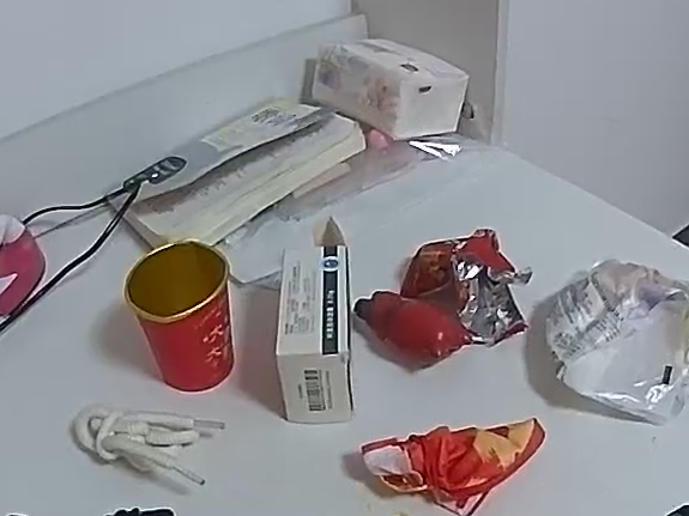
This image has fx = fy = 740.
**need width of the small box @ (315, 332)
Roughly is fine.**
approximately 4 cm

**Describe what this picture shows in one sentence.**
A white table against a wall is scattered with everyday items and rubbish, including a cup, a box, a cord, crumpled wrappers and plastic packaging.

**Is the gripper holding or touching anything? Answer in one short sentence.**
No, the gripper doesn't appear to be holding or touching anything.

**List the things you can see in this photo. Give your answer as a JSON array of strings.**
["red paper cup with gold interior", "open white box with a barcode", "bundled white cord", "red and silver crumpled wrapper", "red rounded object with a dark tip", "red and yellow crumpled wrapper", "crumpled clear and white plastic packaging", "book or stack of papers", "clear plastic bag", "white package with a printed picture", "black cable", "pink object at the left edge", "white table"]

**what is distance of the small box @ (315, 332) to the camera
Roughly is fine.**
approximately 43 cm

**Distance from camera: which is greater, the red wrapper @ (457, 457) or the object @ (391, 86)?**
the object @ (391, 86)

